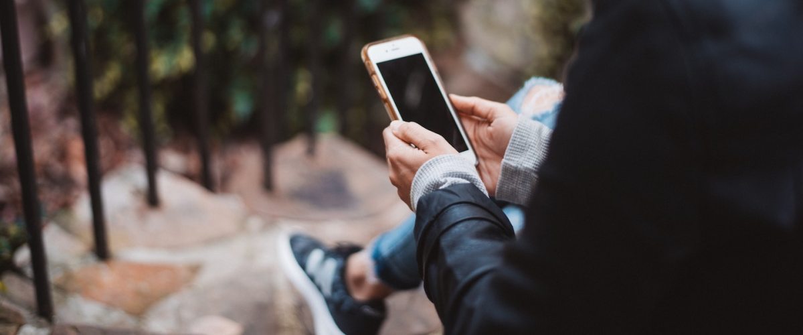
The Euclidean distance from the spot at pixel (796, 126) to the white smartphone at (415, 88) measures 0.341 meters.
Between the white smartphone and the spot at pixel (461, 221), the greater distance from the camera belongs to the white smartphone.
Comparing the spot at pixel (796, 126) and the spot at pixel (203, 239), the more distant object is the spot at pixel (203, 239).
The spot at pixel (643, 21) lies at roughly 0.668 meters from the camera.
Taking depth into account, the spot at pixel (461, 221) and the spot at pixel (643, 21) are 0.204 meters apart.
